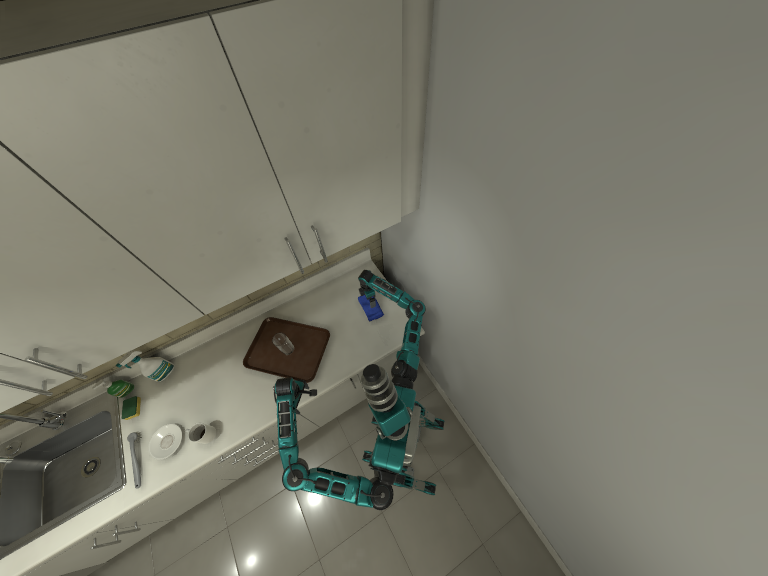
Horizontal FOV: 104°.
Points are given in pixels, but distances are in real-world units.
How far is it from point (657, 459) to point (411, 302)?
942 mm

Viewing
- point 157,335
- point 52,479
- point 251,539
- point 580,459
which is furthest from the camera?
point 251,539

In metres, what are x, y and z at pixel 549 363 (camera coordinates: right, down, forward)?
(0.538, 0.245, 0.974)

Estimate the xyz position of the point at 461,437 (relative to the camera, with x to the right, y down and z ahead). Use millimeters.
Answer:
(561, 1082, 2170)

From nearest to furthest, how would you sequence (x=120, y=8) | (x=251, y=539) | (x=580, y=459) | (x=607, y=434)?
(x=120, y=8) → (x=607, y=434) → (x=580, y=459) → (x=251, y=539)

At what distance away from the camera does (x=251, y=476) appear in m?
2.10

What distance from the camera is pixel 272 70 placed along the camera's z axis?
0.62 metres

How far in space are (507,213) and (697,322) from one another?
451mm

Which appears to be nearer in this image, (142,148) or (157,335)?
(142,148)

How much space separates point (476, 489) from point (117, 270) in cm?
226.7

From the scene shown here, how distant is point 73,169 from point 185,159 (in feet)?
0.61

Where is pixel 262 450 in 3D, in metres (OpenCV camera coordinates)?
(-0.728, 0.974, 1.797)

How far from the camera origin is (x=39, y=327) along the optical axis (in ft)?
2.48

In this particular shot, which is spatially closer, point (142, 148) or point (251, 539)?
point (142, 148)

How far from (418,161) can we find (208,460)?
1570 mm

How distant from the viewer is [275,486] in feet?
6.76

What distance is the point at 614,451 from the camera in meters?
0.90

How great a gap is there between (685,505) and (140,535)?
255.6 centimetres

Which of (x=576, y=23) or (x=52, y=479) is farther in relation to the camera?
(x=52, y=479)

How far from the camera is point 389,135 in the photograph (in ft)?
2.93

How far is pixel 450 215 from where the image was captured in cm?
107.6

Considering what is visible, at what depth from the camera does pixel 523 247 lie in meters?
0.83

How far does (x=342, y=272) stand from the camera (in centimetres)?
188.4
